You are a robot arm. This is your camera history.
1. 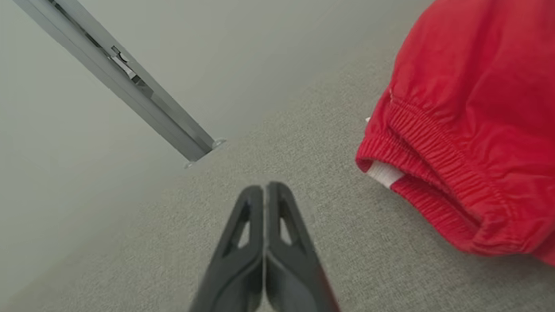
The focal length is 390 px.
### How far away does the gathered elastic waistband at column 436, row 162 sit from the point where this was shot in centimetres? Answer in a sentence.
From the viewpoint of this photo, the gathered elastic waistband at column 436, row 162 is 20.2 cm away.

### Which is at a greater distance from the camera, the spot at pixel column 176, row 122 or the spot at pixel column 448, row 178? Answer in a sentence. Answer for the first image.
Ranking the spot at pixel column 176, row 122 and the spot at pixel column 448, row 178 by depth, the farther comes out as the spot at pixel column 176, row 122.

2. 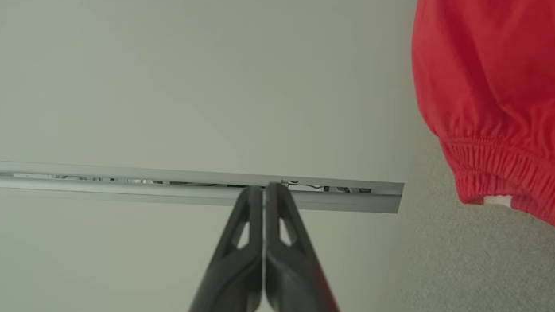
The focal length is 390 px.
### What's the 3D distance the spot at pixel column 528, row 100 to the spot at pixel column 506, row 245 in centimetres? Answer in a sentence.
distance from the spot at pixel column 528, row 100 to the spot at pixel column 506, row 245 is roughly 10.6 cm

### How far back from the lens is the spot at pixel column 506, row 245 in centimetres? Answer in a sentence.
The z-distance from the camera to the spot at pixel column 506, row 245 is 24.5 cm.

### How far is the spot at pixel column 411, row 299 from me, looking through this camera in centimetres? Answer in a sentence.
The range from the camera to the spot at pixel column 411, row 299 is 39.0 cm.

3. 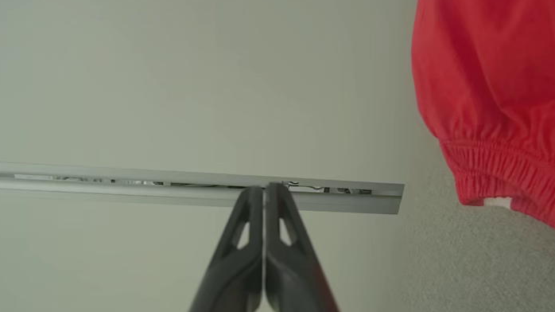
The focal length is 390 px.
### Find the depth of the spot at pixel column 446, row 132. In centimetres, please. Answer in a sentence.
From the viewpoint of this photo, the spot at pixel column 446, row 132 is 22.0 cm away.

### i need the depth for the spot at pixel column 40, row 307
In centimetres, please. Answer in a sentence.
Seen from the camera, the spot at pixel column 40, row 307 lies at a depth of 94.1 cm.

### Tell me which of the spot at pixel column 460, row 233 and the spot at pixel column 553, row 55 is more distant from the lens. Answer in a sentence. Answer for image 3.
Of the two, the spot at pixel column 460, row 233 and the spot at pixel column 553, row 55, the farther is the spot at pixel column 460, row 233.

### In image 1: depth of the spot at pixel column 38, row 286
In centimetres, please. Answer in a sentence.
From where the picture was taken, the spot at pixel column 38, row 286 is about 52.6 cm away.

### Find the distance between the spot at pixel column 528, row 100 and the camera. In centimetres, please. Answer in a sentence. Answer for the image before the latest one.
The range from the camera to the spot at pixel column 528, row 100 is 18.2 cm.

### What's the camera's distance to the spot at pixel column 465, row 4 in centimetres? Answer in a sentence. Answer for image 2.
The depth of the spot at pixel column 465, row 4 is 19.1 cm.

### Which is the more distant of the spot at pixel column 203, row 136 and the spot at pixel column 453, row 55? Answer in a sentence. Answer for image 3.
Out of the spot at pixel column 203, row 136 and the spot at pixel column 453, row 55, the one further from the camera is the spot at pixel column 203, row 136.

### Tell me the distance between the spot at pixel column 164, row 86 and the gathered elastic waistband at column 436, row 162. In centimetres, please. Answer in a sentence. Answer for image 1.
From the spot at pixel column 164, row 86 to the gathered elastic waistband at column 436, row 162 it is 62.3 cm.

